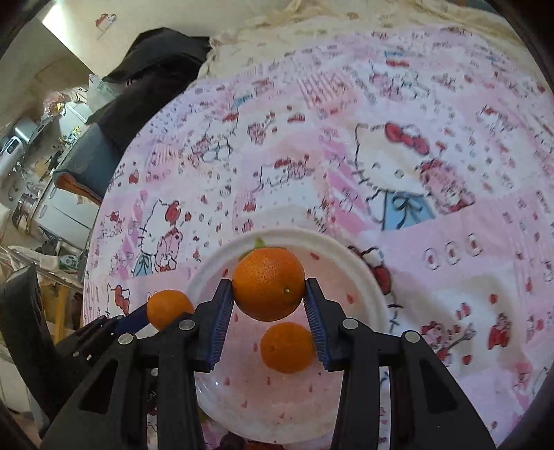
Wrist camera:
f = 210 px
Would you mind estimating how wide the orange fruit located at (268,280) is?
3.8 centimetres.
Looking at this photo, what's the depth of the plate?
14.3 centimetres.
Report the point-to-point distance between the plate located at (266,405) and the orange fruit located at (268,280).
13.8 centimetres.
